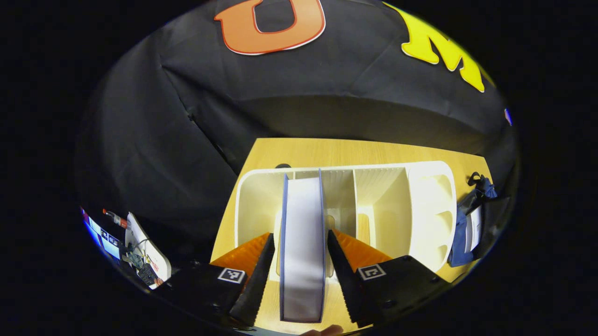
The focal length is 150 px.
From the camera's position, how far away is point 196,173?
584mm

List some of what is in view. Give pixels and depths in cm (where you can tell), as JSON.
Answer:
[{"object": "blue schoolbag", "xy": [462, 233]}, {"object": "bookshelf", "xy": [345, 210]}, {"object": "table", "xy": [261, 154], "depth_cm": 50.7}, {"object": "book", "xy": [302, 247]}]

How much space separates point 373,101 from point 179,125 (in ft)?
2.222

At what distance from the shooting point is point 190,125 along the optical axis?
0.460 m

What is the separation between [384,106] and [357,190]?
0.905ft

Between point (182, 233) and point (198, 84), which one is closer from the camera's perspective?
point (198, 84)

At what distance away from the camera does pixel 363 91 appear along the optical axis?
11.75 inches

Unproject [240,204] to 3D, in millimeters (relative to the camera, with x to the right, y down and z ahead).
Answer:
(-87, 58, 205)

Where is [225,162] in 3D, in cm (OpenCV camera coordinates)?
(-37.0, -4.3, 68.2)

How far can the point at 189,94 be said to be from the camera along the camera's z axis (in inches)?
14.22

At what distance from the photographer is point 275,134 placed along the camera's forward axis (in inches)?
20.59

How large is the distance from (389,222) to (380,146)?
29.7 cm

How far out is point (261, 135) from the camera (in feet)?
1.765

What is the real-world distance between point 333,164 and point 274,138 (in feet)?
0.822

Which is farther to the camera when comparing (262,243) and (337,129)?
(337,129)

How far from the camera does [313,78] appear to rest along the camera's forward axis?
0.304m

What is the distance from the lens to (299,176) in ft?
0.666

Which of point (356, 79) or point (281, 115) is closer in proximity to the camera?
point (356, 79)
